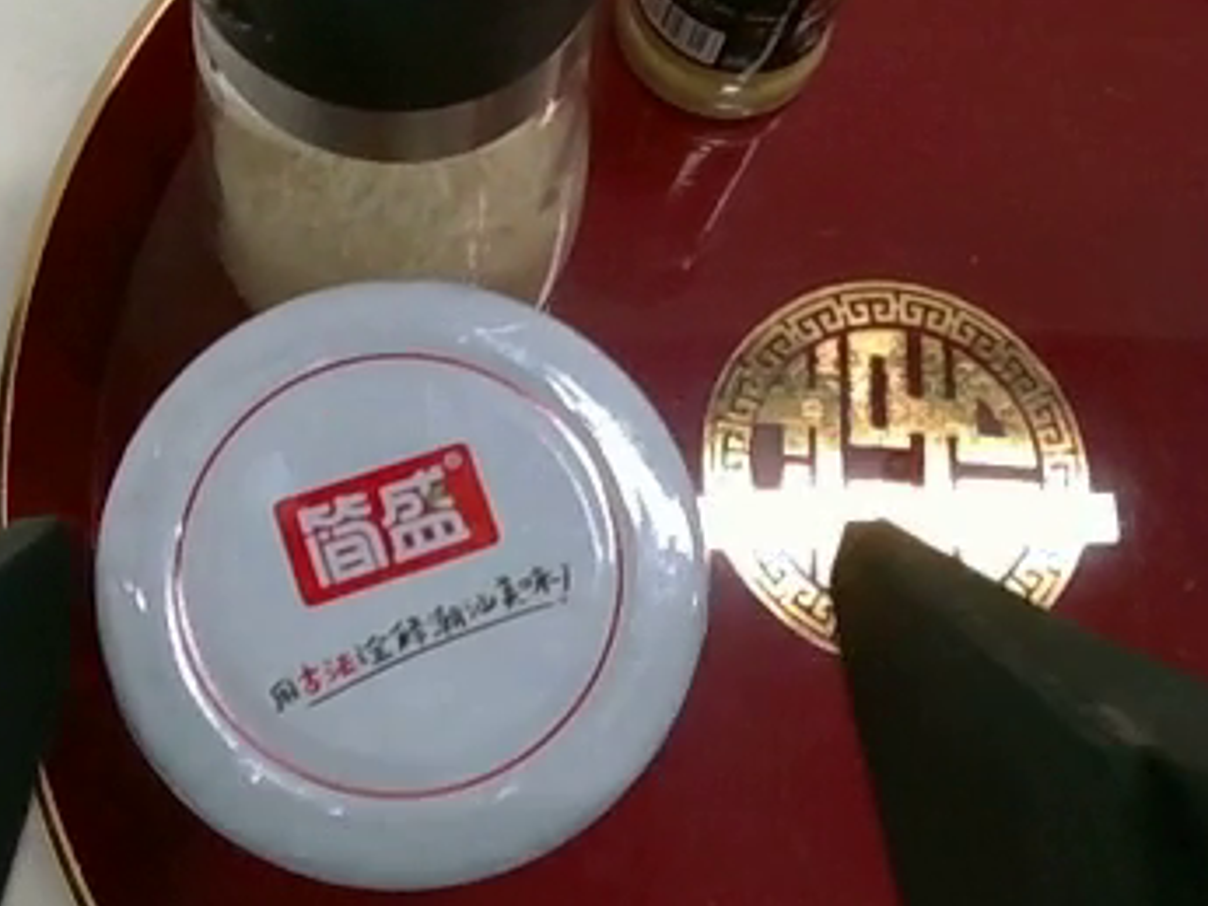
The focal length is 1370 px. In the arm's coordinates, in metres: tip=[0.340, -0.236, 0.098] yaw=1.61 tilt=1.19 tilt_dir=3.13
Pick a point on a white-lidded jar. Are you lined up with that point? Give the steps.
White-lidded jar: pixel (404, 540)
Spot straight below the gripper: (449, 552)
Error right in the image ≈ -0.005 m
Error up in the image ≈ -0.001 m
Image right, in the arm's axes = (cos(yaw), sin(yaw)) = (cos(1.61), sin(1.61)) = (-0.039, 0.999)
Image up, in the arm's axes = (-sin(yaw), cos(yaw)) = (-0.999, -0.039)
Move = error right × image right + error up × image up = -0.005 × (-0.039, 0.999) + (-0.001) × (-0.999, -0.039) = (0.001, -0.005) m
Target = tip + move = (0.340, -0.236) + (0.001, -0.005) = (0.341, -0.241) m
Distance to move = √(0.001² + (-0.005)²) = 0.005 m
Lined up (within 0.02 m)? 0.005 < 0.02, so yes
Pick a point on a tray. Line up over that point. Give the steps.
Tray: pixel (1185, 232)
Spot straight below the gripper: (449, 552)
Error right in the image ≈ 0.146 m
Error up in the image ≈ 0.080 m
Image right, in the arm's axes = (cos(yaw), sin(yaw)) = (cos(1.61), sin(1.61)) = (-0.039, 0.999)
Image up, in the arm's axes = (-sin(yaw), cos(yaw)) = (-0.999, -0.039)
Move = error right × image right + error up × image up = 0.146 × (-0.039, 0.999) + 0.080 × (-0.999, -0.039) = (-0.086, 0.143) m
Target = tip + move = (0.340, -0.236) + (-0.086, 0.143) = (0.254, -0.093) m
Distance to move = √((-0.086)² + 0.143²) = 0.167 m
Lined up already (within 0.02 m)? 0.167 ≥ 0.02, so no
